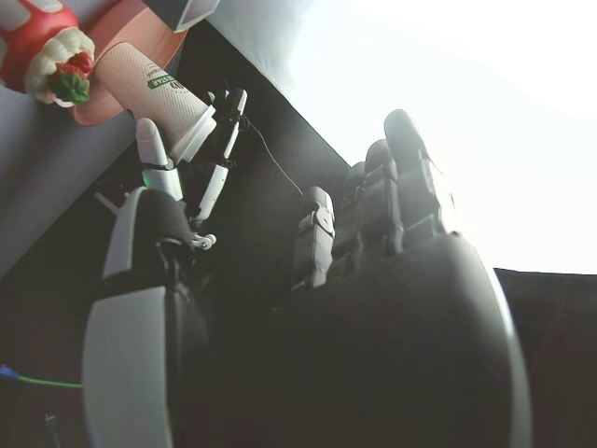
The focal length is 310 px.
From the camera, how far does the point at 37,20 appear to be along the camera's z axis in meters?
0.17

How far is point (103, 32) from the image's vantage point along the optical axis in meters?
0.26

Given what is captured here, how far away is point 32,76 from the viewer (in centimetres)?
17.8

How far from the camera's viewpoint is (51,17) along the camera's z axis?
6.89 inches
